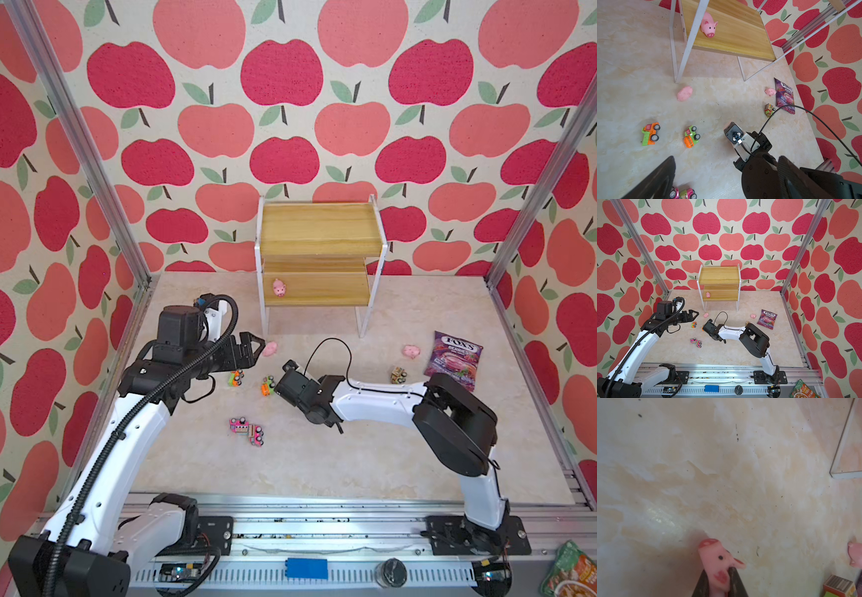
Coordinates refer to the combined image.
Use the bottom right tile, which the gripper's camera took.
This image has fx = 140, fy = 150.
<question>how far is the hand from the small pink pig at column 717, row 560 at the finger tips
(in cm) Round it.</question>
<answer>1 centimeter</answer>
